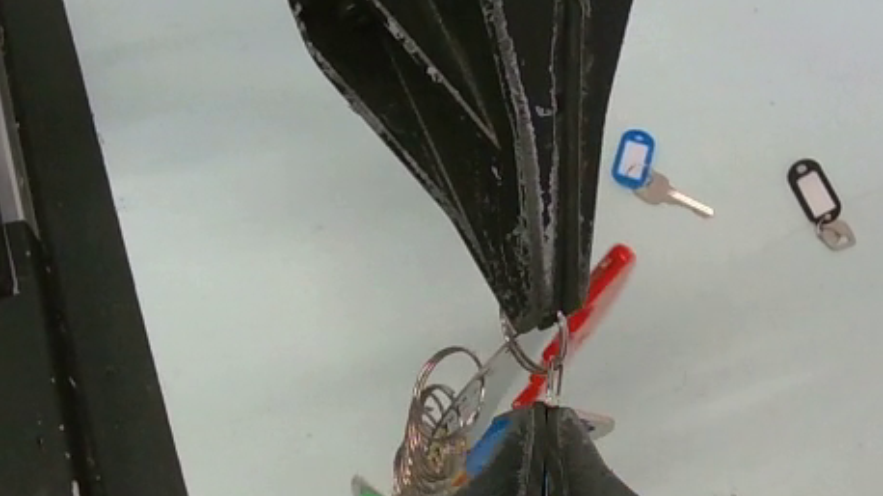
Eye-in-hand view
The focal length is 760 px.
Ignoring sideways offset, the silver key near (656, 192) is ahead of the fingertips along the gripper's pointing direction by 28.6 centimeters.
Measured sideways from the fingers, the position of the silver key near (656, 192) is 6.6 centimeters to the right.
Projected onto the approach axis, the distance from the fingertips to the blue-tagged key near (635, 153) comes to 31.2 centimeters.
